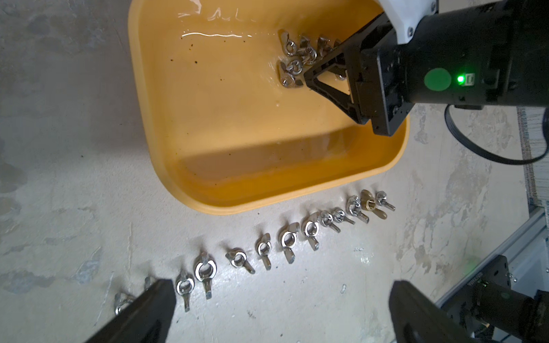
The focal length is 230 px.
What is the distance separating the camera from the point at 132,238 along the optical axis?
203 millimetres

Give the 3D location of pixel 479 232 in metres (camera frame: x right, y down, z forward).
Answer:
(0.380, 0.105, 0.408)

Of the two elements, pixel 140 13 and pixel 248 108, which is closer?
pixel 140 13

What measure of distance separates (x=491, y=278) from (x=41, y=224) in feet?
2.087

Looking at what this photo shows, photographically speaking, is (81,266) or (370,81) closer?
(370,81)

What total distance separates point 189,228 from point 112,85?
0.131 m

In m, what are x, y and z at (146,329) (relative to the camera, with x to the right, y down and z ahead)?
(-0.041, 0.047, 0.077)

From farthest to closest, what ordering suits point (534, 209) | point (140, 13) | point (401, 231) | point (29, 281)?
point (534, 209) → point (401, 231) → point (29, 281) → point (140, 13)

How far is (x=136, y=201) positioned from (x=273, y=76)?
0.170 metres

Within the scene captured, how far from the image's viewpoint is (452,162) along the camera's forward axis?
37.0 cm

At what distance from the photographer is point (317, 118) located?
0.263 m

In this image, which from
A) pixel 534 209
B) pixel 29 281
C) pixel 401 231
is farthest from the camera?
pixel 534 209

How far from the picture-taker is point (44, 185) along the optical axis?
18.0cm

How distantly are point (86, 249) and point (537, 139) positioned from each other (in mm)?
787

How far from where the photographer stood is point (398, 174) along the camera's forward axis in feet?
1.054

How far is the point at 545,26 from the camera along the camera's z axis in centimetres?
9.6

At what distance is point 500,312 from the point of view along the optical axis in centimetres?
35.7

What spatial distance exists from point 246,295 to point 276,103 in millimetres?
189

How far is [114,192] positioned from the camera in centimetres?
19.7

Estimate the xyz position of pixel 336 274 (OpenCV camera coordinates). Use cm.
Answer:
(7.7, 11.8, 28.5)

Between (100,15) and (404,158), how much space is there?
372mm

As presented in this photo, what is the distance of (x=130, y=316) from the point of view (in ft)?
0.241
